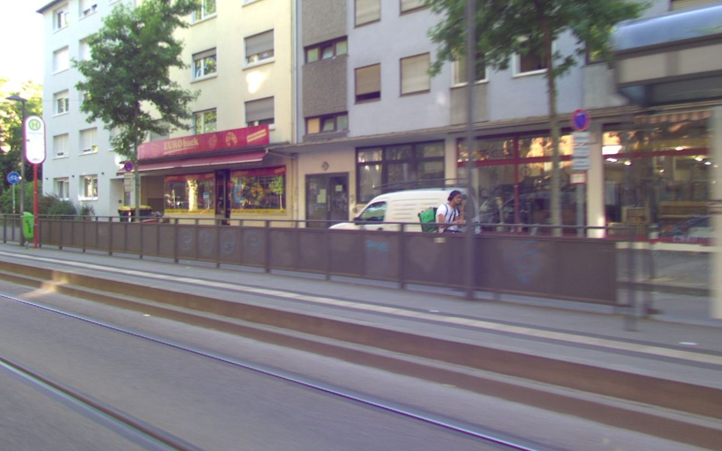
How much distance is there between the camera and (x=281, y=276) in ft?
30.4

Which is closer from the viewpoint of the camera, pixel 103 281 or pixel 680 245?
pixel 103 281

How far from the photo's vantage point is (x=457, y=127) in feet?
51.4

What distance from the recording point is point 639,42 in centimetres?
483

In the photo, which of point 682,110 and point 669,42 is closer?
point 669,42

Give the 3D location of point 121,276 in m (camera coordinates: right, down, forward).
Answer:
(-3.92, 0.82, 8.69)

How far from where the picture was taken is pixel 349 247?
851cm

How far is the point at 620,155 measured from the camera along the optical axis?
14704mm

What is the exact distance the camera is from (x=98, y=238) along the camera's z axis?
13.3 meters

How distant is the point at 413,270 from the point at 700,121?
36.5 ft

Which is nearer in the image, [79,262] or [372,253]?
[372,253]

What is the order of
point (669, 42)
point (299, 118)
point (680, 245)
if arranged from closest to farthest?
point (669, 42) → point (680, 245) → point (299, 118)

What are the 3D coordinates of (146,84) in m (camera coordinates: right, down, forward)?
(-9.26, -5.90, 22.58)

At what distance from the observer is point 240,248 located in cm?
1004

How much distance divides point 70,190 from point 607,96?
3166cm

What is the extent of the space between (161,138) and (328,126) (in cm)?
1145

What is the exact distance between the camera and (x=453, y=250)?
744 cm

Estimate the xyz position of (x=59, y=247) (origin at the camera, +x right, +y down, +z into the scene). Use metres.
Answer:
(-8.45, 0.62, 14.74)

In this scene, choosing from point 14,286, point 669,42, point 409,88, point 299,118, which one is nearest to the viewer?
point 669,42

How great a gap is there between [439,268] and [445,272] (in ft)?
0.31

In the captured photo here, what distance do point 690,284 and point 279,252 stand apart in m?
6.87

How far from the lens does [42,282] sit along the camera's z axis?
9491mm

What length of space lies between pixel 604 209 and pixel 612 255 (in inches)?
374
